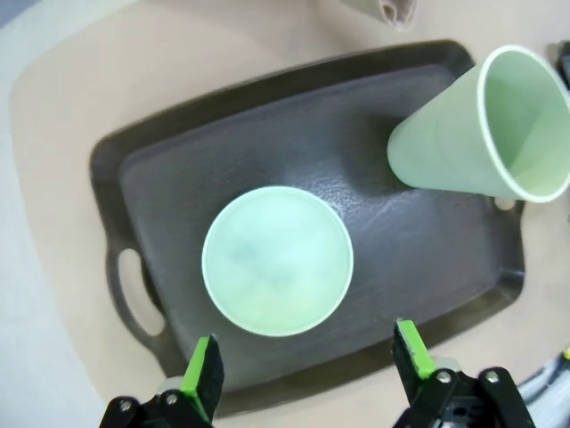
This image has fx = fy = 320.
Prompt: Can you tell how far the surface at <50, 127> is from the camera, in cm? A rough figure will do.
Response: 25 cm

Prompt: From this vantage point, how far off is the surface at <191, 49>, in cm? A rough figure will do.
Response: 27 cm

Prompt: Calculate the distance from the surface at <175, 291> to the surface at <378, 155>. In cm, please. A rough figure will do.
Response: 24 cm

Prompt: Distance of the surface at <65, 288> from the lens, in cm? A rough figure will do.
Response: 27 cm

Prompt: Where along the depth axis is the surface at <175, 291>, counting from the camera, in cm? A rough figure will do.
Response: 29 cm

